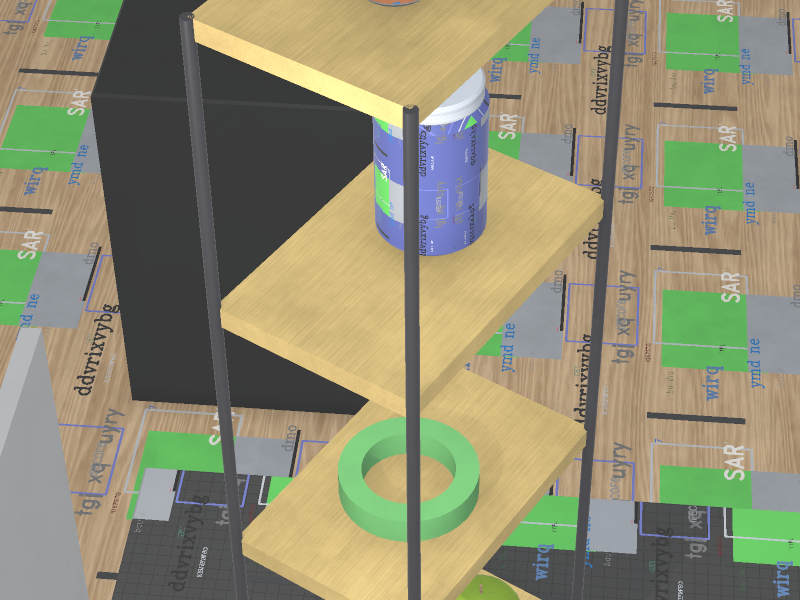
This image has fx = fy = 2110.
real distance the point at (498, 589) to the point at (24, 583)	0.46 m
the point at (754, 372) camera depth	3.39 m
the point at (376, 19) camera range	1.32 m
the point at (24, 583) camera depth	1.98 m
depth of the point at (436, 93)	1.28 m
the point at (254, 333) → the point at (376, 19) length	0.27 m
